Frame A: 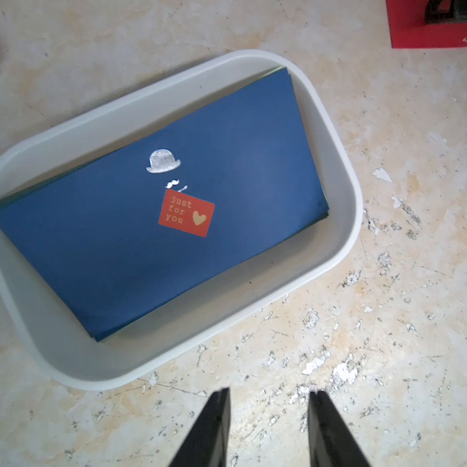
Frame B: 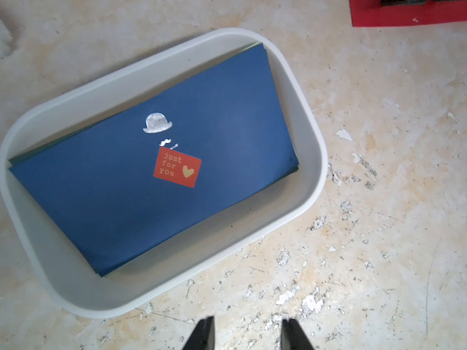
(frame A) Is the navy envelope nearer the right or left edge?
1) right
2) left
2) left

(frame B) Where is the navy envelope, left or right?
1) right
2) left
2) left

